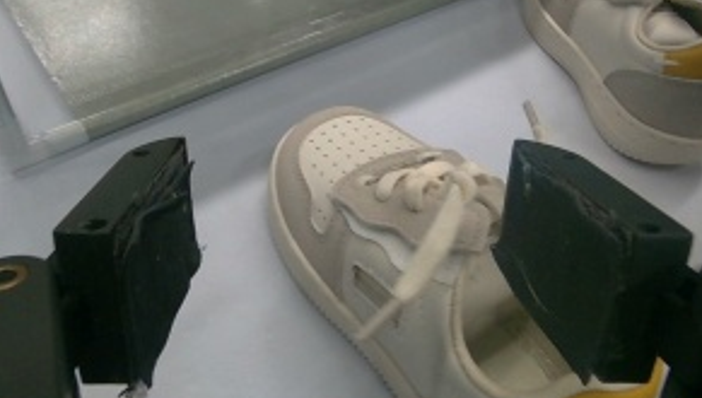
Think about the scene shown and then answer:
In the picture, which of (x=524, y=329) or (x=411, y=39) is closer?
(x=524, y=329)

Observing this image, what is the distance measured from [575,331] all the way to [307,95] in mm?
218

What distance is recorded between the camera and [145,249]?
0.078 m

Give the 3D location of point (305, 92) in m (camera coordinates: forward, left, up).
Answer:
(0.281, 0.025, 0.057)

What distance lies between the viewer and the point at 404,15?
0.332m

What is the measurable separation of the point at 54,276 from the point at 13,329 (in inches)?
0.45

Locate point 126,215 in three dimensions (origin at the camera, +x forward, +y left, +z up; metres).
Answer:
(0.074, 0.032, -0.002)

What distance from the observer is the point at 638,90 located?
0.272m

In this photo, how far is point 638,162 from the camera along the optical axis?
11.32 inches

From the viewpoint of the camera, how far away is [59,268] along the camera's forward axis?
0.070 metres

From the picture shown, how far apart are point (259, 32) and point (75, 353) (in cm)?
26.1

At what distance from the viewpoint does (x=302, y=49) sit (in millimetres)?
294

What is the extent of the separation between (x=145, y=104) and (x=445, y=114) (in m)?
0.156

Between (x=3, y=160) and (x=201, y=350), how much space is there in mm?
129

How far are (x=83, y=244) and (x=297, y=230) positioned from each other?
0.425 ft

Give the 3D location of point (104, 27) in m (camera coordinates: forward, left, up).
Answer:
(0.286, 0.140, 0.097)

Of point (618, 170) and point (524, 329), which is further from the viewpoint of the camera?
point (618, 170)

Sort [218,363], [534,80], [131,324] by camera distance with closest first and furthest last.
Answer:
[131,324] → [218,363] → [534,80]

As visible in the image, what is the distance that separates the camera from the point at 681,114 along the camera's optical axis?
0.264 m

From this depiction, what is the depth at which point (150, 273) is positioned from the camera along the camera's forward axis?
3.13 inches

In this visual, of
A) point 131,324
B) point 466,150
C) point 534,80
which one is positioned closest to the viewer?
point 131,324

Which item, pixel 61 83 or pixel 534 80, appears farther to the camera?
pixel 534 80

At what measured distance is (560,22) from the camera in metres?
0.325
